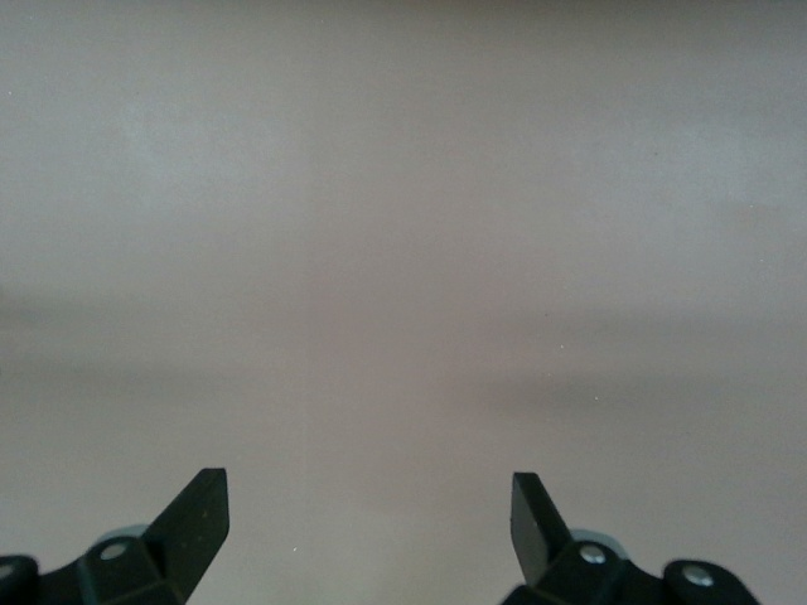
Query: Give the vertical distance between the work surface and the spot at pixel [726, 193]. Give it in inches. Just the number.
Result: 0.0
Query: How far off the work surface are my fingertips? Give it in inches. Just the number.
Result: 16.1
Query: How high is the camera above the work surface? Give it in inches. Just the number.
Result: 22.0
